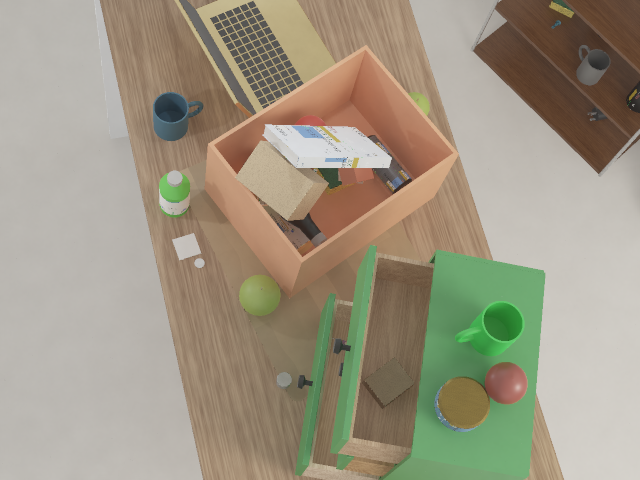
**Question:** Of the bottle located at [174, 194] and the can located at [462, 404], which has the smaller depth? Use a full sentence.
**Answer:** Comparing the bottle located at [174, 194] with the can located at [462, 404], the nearer to the camera is the can.

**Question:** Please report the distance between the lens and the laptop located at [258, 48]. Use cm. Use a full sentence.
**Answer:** In this image, the depth of the laptop located at [258, 48] is roughly 242 cm.

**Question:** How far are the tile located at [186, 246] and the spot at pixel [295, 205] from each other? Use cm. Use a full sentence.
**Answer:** The 3D distance between the tile located at [186, 246] and the spot at pixel [295, 205] comes to 32 cm.

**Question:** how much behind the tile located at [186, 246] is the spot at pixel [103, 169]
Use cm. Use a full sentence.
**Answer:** The additional distance from the camera to the spot at pixel [103, 169], beyond the tile located at [186, 246], is 85 cm.

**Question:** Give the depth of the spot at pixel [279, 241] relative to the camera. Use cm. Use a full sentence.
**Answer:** The range from the camera to the spot at pixel [279, 241] is 206 cm.

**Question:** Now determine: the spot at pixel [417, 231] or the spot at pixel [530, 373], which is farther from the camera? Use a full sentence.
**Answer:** Comparing how far the spot at pixel [417, 231] and the spot at pixel [530, 373] are from the camera, the farther is the spot at pixel [417, 231].

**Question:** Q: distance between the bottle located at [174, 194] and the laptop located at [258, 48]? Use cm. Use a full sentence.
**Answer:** Taking depth into account, the bottle located at [174, 194] and the laptop located at [258, 48] are 45 cm apart.

